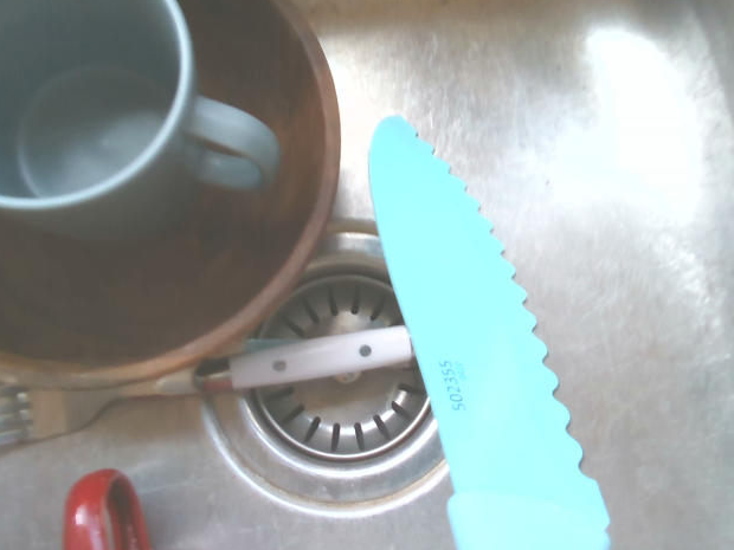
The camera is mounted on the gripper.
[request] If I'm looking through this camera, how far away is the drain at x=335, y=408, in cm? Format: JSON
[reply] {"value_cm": 30.2}
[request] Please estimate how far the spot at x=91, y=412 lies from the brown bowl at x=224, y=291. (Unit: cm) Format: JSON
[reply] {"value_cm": 6.7}
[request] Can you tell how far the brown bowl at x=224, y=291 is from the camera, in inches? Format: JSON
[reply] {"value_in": 10.7}
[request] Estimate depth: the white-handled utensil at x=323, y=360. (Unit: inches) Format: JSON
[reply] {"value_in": 11.0}
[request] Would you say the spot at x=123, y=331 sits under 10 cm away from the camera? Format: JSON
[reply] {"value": false}
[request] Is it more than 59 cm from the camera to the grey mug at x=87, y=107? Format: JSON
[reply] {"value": false}
